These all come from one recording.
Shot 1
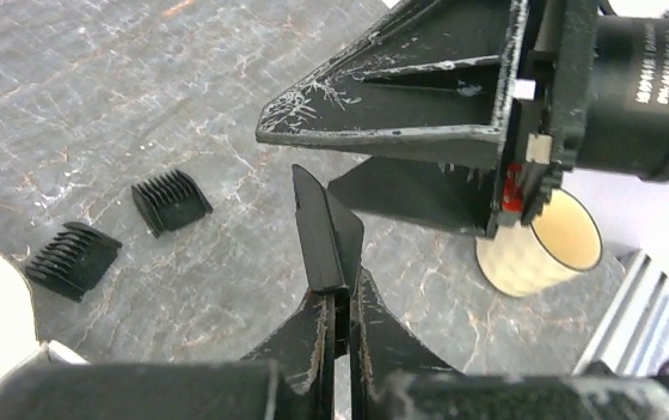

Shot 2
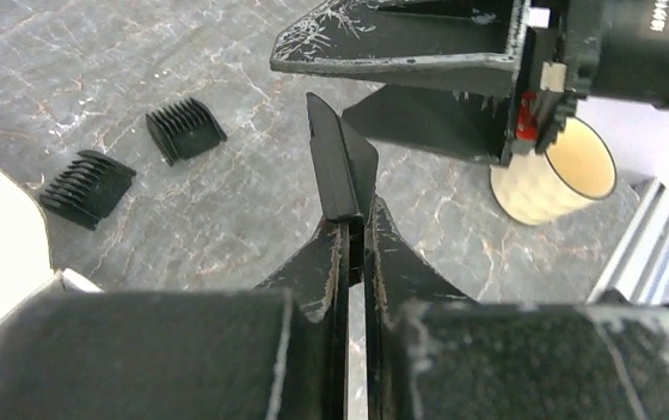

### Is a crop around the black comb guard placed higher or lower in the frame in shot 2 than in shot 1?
higher

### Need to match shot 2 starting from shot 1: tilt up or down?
down

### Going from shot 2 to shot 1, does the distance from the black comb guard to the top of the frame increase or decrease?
increase

